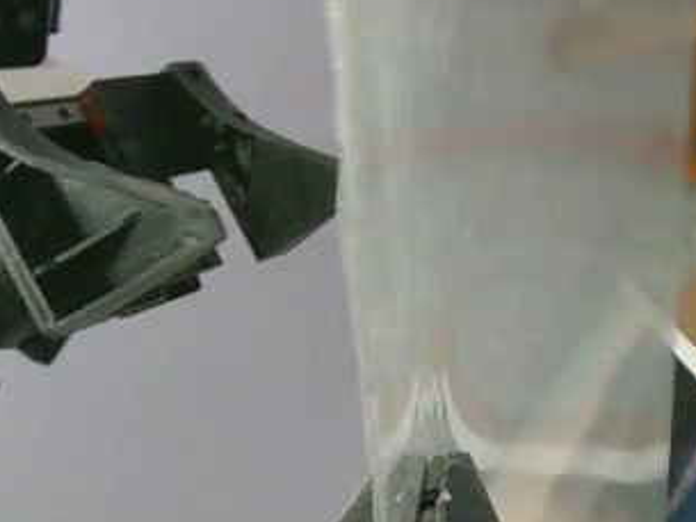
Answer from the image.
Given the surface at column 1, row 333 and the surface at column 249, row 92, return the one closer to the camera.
the surface at column 1, row 333
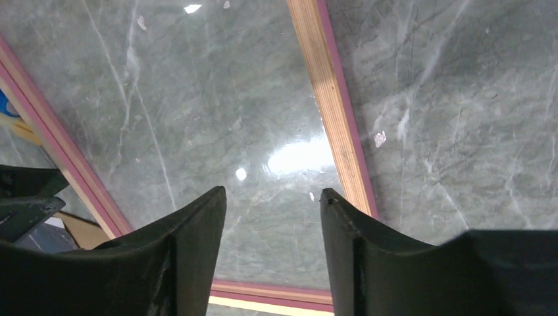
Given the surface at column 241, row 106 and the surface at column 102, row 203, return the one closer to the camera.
the surface at column 241, row 106
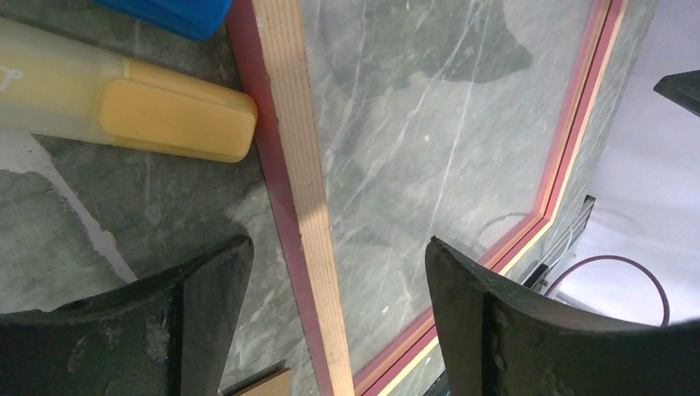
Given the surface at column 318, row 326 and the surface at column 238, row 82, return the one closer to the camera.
the surface at column 238, row 82
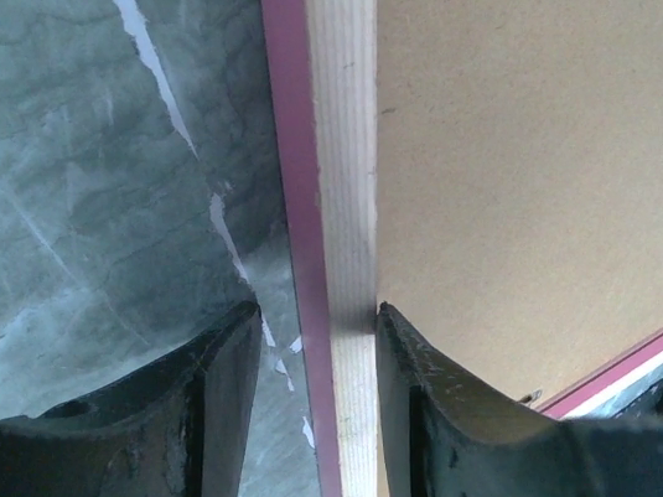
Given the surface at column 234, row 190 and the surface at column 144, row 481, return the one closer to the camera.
the surface at column 144, row 481
